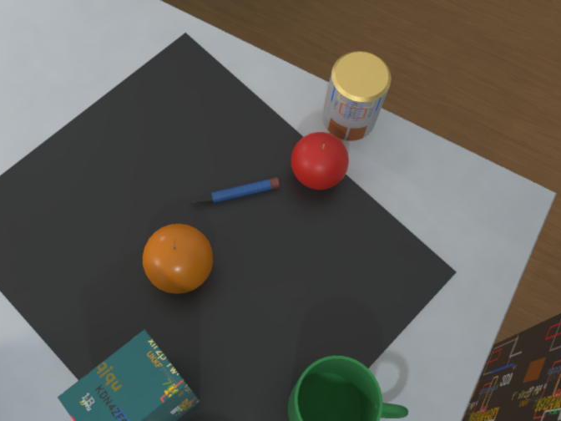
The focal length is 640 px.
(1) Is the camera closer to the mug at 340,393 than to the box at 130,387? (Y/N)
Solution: N
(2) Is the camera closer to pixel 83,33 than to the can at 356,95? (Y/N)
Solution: N
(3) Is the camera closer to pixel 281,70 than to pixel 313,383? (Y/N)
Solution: N
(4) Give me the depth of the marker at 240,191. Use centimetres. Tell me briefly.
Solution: Around 82.6 centimeters.
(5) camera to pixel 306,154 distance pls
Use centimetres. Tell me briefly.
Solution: 79.4 centimeters from the camera.
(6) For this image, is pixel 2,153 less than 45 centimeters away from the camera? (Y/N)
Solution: N
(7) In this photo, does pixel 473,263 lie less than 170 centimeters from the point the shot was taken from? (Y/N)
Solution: Y
